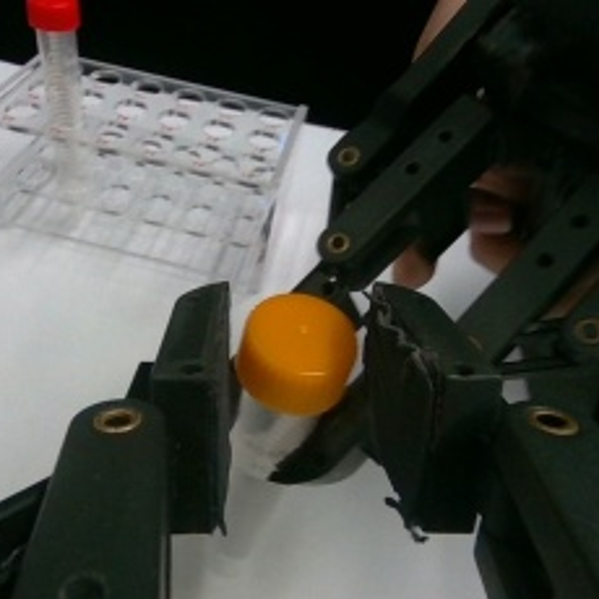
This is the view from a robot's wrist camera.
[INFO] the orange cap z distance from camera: 4 in
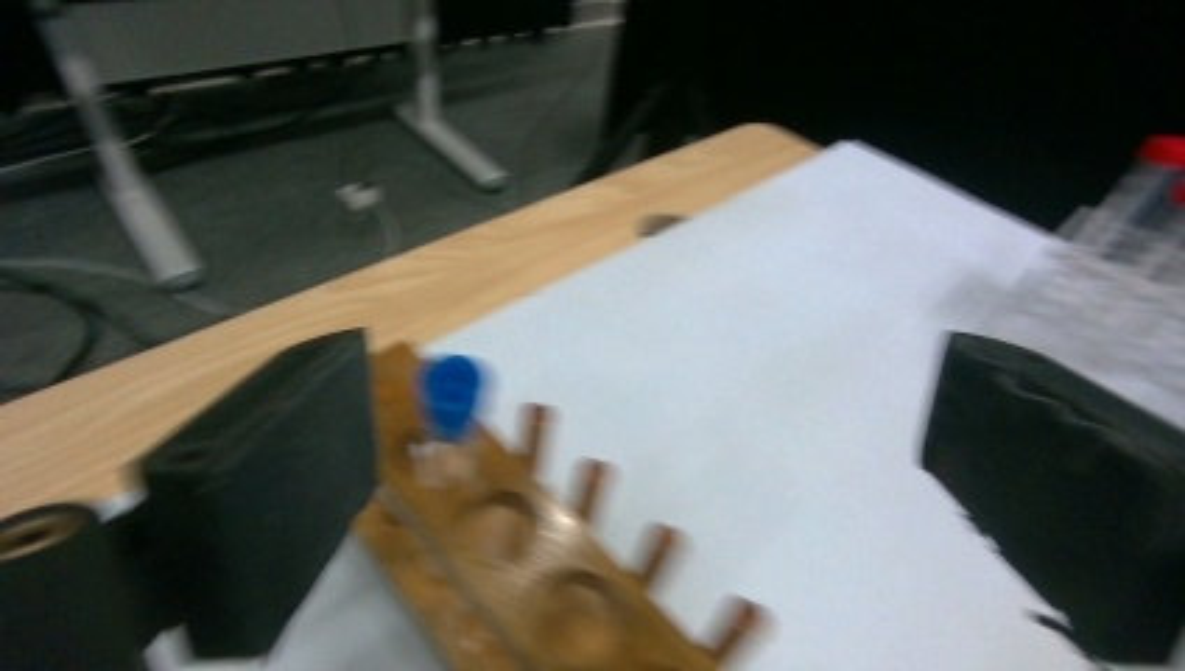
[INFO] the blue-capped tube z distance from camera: 6 in
